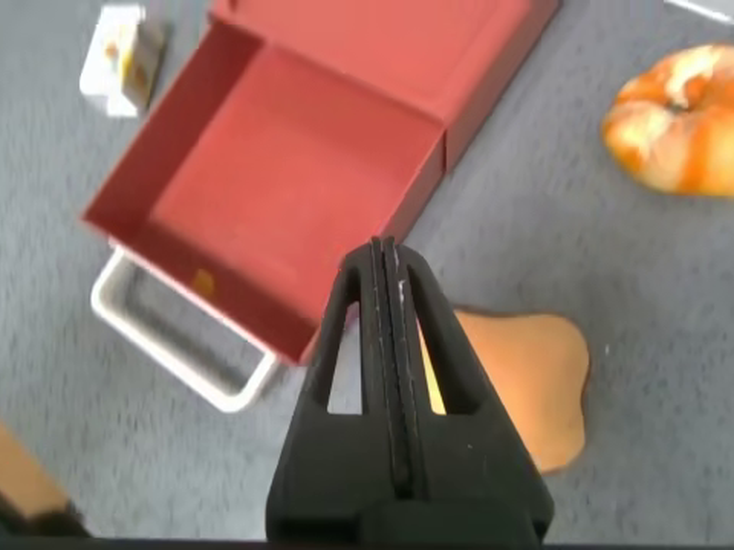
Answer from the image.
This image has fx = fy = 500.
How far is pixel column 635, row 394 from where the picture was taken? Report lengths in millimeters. Estimated at 312 millimeters.
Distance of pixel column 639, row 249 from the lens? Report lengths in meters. The depth is 0.335 meters.
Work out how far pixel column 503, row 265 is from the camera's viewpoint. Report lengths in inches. Somewhere near 13.6 inches.
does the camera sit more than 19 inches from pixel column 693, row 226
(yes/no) no
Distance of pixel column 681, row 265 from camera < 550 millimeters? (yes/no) yes
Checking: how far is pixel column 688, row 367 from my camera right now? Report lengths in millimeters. It's about 312 millimeters away.
